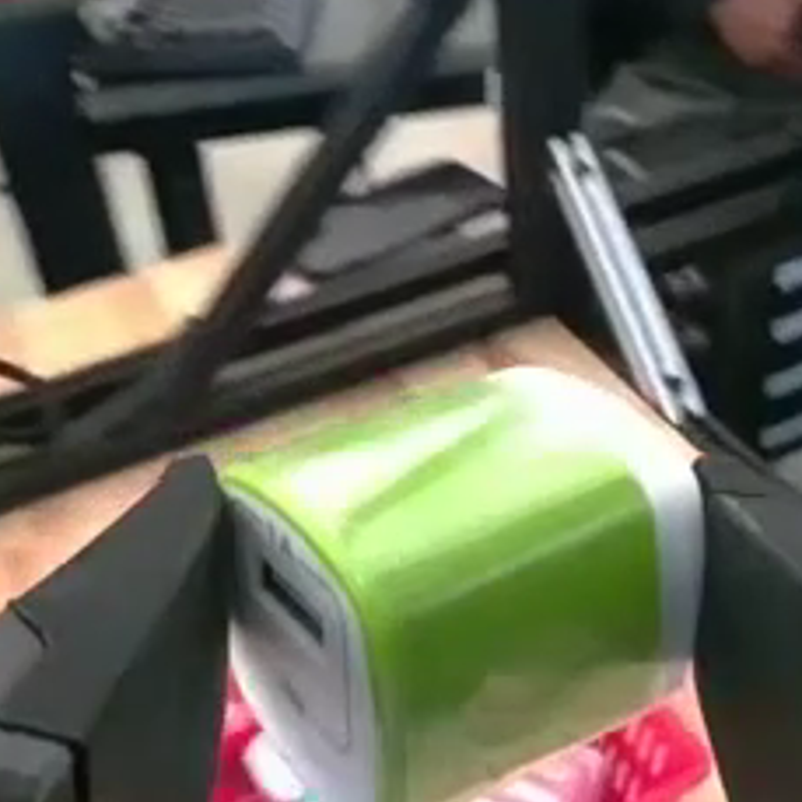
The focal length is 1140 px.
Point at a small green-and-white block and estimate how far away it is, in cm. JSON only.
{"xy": [457, 586], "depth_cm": 8.6}
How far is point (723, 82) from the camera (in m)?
1.165
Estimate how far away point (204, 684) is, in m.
0.085
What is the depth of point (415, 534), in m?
0.087
